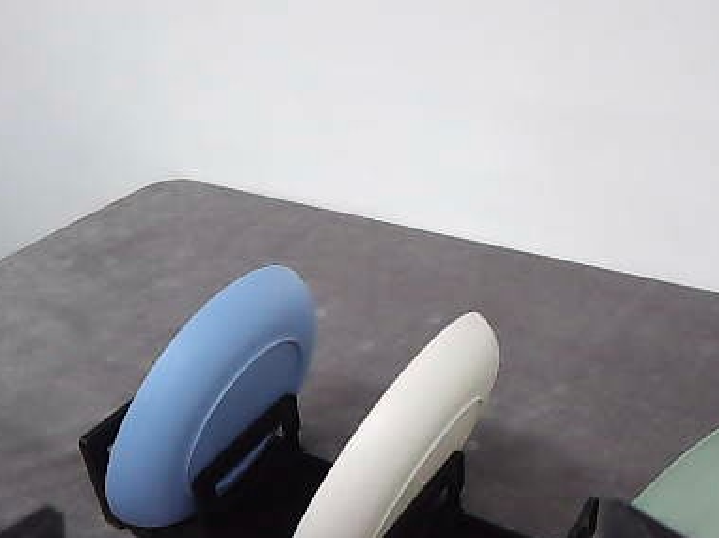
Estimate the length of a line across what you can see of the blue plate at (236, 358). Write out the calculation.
Real size ~ 18.4 cm
Edges: (111, 508), (304, 284)
Size in pixels = sqrt((304 - 111)**2 + (508 - 284)**2) = 296 px
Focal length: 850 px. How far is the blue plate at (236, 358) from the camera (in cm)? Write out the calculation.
Depth = focal length * real size / size in pixels = 850 * 18.4 / 296 = 52.8 cm
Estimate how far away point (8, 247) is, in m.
1.57
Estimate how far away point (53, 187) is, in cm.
137.6
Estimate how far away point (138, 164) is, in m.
1.22
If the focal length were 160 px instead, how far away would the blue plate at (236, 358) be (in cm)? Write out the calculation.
Depth = focal length * real size / size in pixels = 160 * 18.4 / 296 = 9.9 cm
